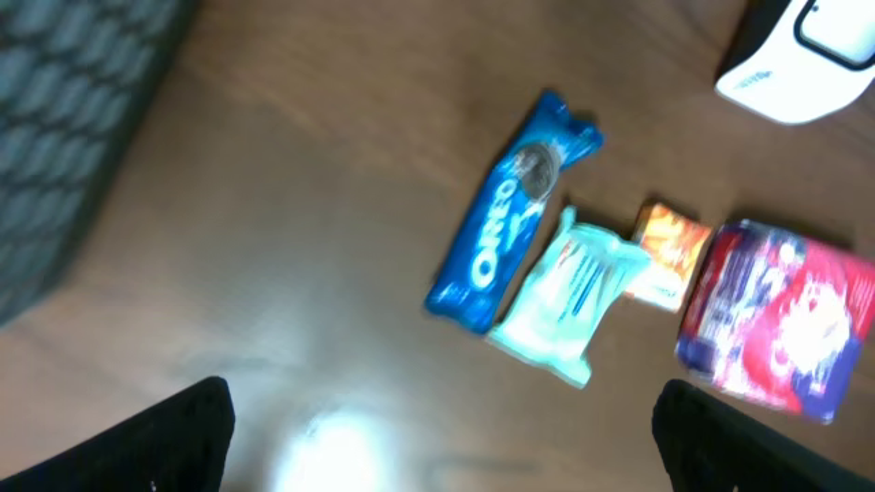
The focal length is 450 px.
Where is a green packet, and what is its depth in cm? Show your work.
Position in the image: (588, 267)
Opposite edges: (534, 364), (612, 232)
Size in pixels = sqrt((612 - 534)**2 + (364 - 232)**2) = 153 px
Physical size ~ 12.0 cm
Distance = focal length * physical size / size in pixels = 450 * 12.0 / 153 = 35.3 cm
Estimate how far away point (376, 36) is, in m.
0.35
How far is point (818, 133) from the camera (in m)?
0.40
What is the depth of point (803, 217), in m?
0.40
